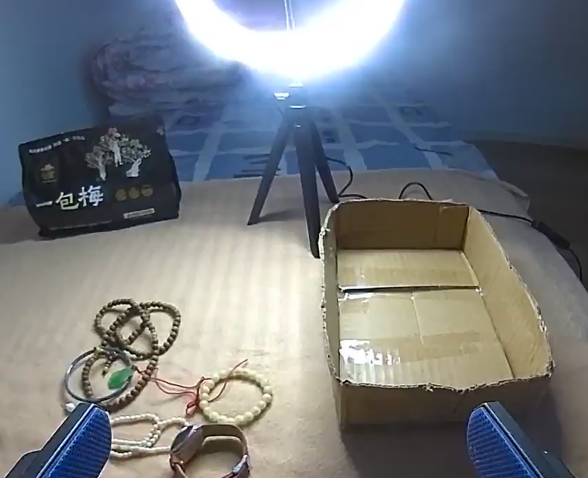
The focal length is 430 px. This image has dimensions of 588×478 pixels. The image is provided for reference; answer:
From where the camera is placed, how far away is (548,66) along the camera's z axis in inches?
60.04

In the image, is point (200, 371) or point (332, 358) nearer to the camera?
point (332, 358)

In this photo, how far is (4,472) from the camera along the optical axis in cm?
26.0

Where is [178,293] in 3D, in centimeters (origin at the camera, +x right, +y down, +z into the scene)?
(-12.8, 5.9, 45.8)

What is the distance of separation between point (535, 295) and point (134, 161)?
1.781 ft

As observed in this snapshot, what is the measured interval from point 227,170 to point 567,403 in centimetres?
64.9

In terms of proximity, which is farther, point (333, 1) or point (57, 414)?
point (333, 1)

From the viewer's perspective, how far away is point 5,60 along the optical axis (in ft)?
2.45

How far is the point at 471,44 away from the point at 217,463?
177.2 centimetres

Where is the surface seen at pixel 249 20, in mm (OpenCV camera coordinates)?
(-48, -243, 425)

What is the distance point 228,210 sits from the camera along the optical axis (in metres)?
0.61

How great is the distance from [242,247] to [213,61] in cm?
82.3

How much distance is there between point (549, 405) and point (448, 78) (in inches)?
63.36

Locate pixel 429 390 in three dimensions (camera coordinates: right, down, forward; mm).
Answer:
(88, 96, 252)

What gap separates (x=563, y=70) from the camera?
151.7 centimetres

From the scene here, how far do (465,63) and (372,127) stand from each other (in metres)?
0.96

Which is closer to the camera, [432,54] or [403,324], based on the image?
[403,324]

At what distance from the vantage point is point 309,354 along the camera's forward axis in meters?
0.37

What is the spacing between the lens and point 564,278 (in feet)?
1.45

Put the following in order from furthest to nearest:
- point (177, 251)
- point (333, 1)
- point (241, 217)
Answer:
point (241, 217) > point (177, 251) > point (333, 1)

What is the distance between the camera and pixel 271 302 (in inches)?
17.11

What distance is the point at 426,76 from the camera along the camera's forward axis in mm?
1617

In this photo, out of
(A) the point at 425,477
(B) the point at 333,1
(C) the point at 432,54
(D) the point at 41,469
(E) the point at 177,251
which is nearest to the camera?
(D) the point at 41,469
